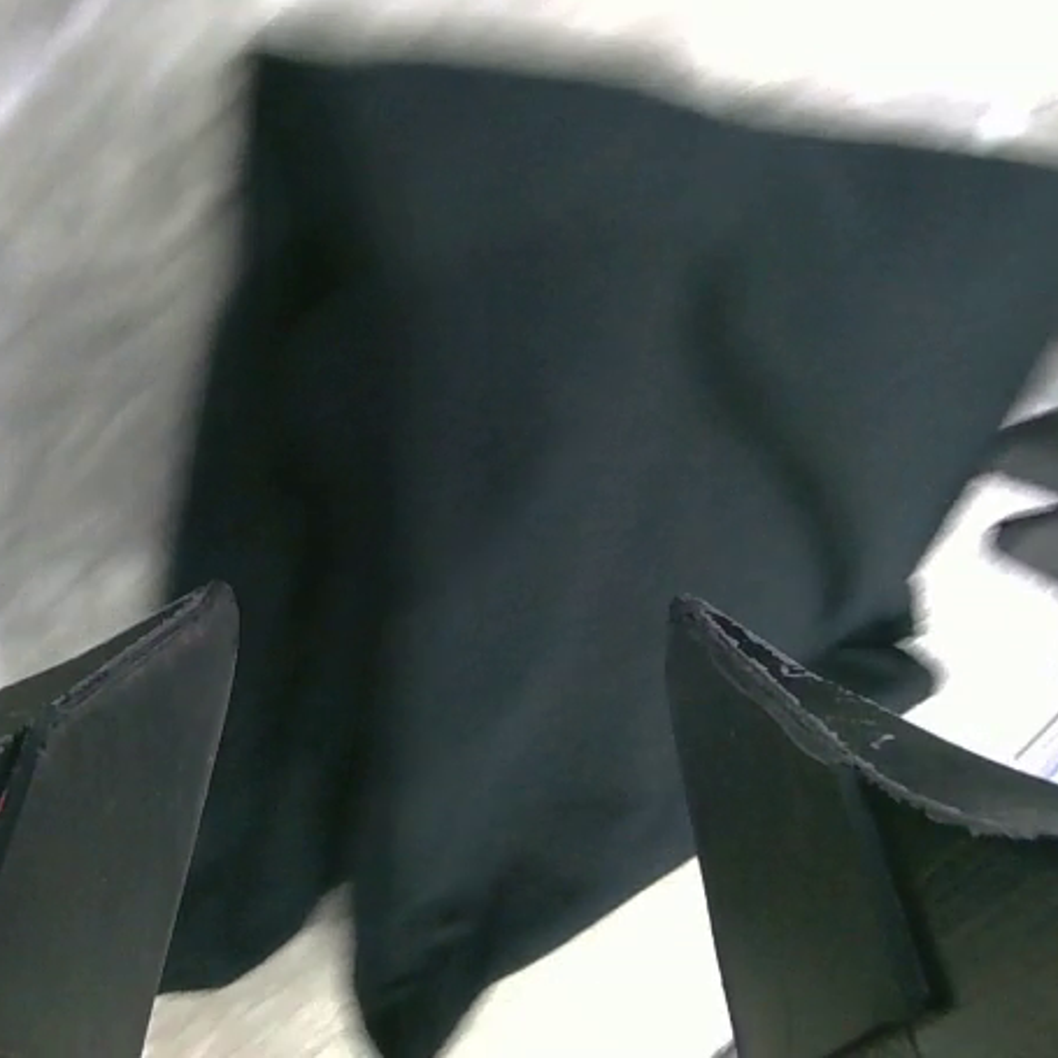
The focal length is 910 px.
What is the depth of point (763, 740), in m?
0.099
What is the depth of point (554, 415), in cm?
18.0
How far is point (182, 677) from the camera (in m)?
0.124
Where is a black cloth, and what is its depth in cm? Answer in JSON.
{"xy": [628, 408], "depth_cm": 19.4}
